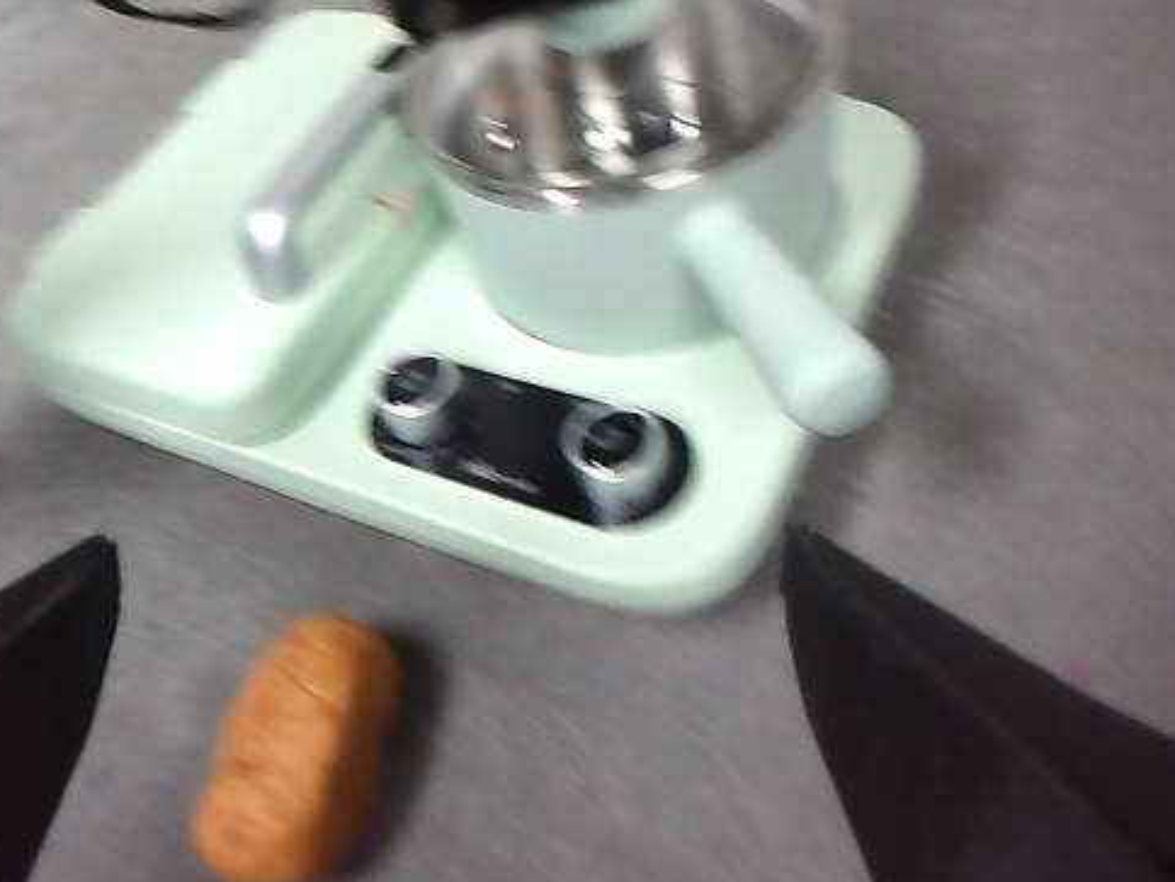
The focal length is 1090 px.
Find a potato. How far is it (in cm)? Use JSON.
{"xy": [302, 749], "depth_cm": 36.4}
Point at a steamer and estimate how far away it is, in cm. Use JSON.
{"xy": [625, 246], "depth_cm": 38.0}
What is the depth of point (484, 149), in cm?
40.1
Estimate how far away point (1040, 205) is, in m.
0.49
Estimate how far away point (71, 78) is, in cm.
84.0
